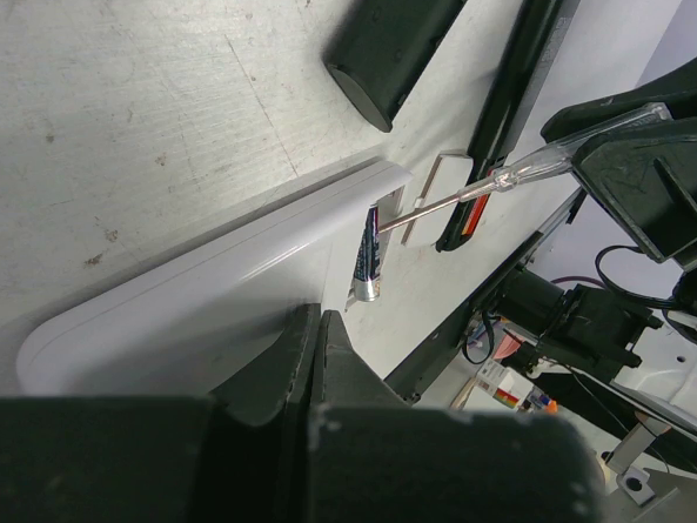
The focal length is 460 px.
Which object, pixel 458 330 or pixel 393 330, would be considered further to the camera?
pixel 458 330

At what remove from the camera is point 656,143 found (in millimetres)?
171

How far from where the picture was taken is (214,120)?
103 mm

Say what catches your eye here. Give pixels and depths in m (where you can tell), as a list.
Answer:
- clear-handled screwdriver [491,188]
- red battery [474,215]: 0.270 m
- white remote [220,290]: 0.106 m

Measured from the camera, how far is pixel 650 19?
0.447 meters

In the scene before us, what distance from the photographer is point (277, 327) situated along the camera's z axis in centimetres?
13.7

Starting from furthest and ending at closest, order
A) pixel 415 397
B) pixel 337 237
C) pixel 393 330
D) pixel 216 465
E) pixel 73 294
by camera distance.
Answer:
1. pixel 415 397
2. pixel 393 330
3. pixel 337 237
4. pixel 73 294
5. pixel 216 465

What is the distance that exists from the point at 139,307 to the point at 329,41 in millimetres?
81

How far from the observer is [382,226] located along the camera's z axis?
192 millimetres

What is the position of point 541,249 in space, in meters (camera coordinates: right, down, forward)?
(0.273, -0.017, 0.660)

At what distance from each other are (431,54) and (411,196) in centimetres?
7.5

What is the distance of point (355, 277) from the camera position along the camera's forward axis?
7.23 inches

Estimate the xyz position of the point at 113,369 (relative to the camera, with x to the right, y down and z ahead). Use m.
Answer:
(-0.047, 0.022, 0.091)

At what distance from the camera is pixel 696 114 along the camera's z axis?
0.647ft

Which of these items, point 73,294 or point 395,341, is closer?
point 73,294

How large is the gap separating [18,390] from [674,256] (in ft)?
0.820

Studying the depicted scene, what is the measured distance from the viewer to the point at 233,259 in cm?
11.1

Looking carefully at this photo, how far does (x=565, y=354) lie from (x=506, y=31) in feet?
1.220
